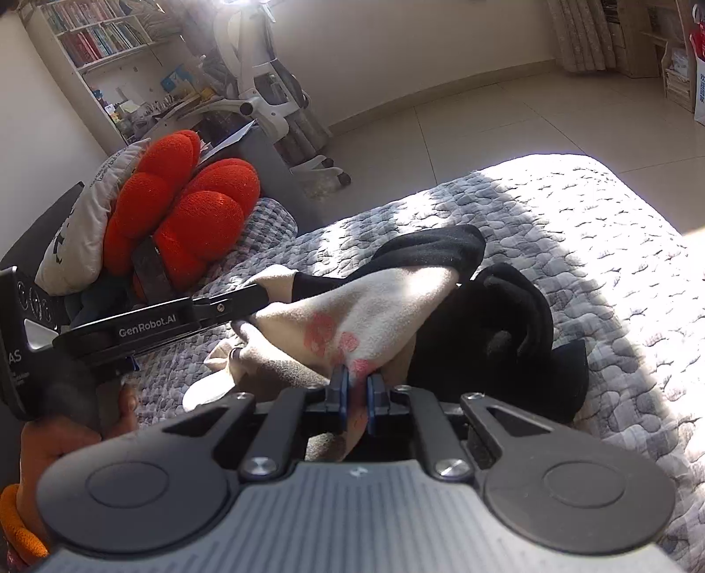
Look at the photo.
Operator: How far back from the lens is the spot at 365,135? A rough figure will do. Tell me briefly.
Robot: Its depth is about 1.8 meters.
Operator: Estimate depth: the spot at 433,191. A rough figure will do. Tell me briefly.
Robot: Roughly 0.4 meters from the viewpoint.
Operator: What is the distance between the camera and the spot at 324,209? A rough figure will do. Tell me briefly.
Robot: Around 1.4 meters.
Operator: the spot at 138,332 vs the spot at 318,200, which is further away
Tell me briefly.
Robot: Looks like the spot at 318,200.
